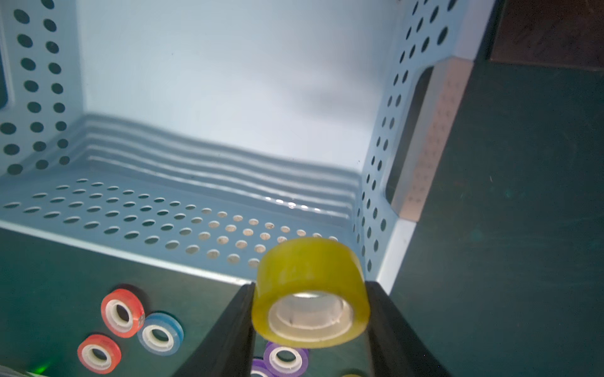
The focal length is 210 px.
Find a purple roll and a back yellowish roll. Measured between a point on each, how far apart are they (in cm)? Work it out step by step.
Purple roll: pixel (290, 365), depth ≈ 26.1 cm
Back yellowish roll: pixel (311, 304), depth ≈ 9.7 cm
Gap across the image ≈ 16.1 cm
Depth gap = 26.1 − 9.7 = 16.4 cm
Distance = √(gap across the image² + depth gap²) = √(16.1² + 16.4²) = 23.0 cm
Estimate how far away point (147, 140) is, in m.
0.20
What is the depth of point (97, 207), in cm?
16.9
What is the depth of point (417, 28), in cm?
13.9
